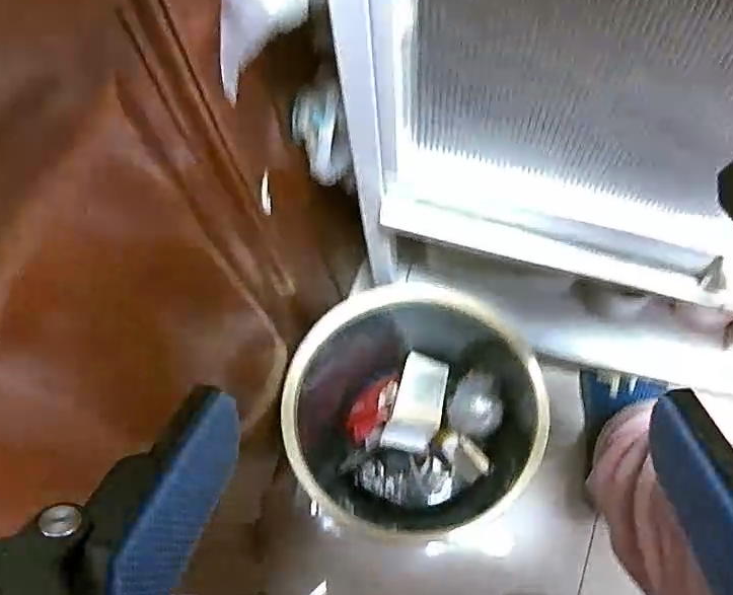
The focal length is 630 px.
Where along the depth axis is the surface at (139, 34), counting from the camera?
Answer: 19.8 cm
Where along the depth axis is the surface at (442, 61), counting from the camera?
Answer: 28.4 cm
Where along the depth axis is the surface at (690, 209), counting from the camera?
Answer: 33.4 cm
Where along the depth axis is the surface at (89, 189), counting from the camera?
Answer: 21.0 cm
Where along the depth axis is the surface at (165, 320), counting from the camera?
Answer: 31.1 cm
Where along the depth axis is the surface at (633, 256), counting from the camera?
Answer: 38.4 cm
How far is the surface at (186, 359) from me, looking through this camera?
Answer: 35.4 cm
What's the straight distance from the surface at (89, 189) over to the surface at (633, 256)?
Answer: 32.6 cm
